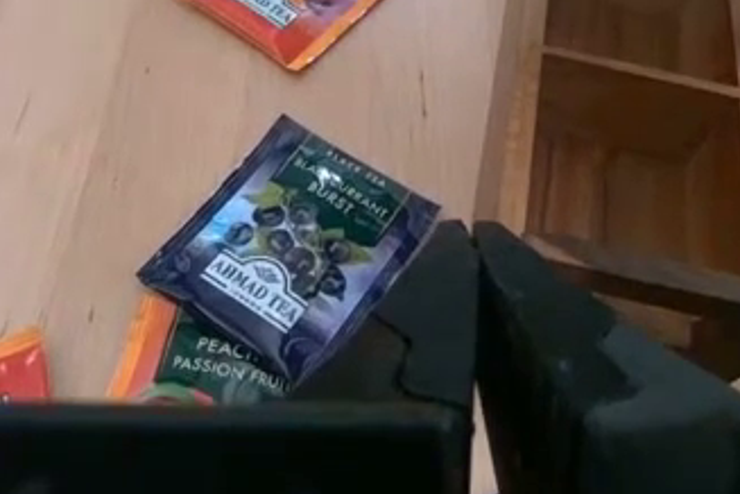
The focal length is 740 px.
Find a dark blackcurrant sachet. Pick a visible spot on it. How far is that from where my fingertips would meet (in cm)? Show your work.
Where the fingertips would meet: at (462, 272), depth ≈ 10.9 cm
Dark blackcurrant sachet: at (286, 257), depth ≈ 23.1 cm
Forward = object depth − fingertip depth = 23.1 − 10.9 = 12.2 cm
Right of the fingertips ≈ -4.3 cm
Down from the fingertips ≈ 1.6 cm
Straight-line distance = √(forward² + right² + down²) = √(12.2² + (-4.3)² + 1.6²) = 13.0 cm
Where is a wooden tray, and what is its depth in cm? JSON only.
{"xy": [627, 171], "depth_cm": 26.1}
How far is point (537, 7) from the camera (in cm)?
24.3
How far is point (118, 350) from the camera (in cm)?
21.3
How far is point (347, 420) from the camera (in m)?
0.036
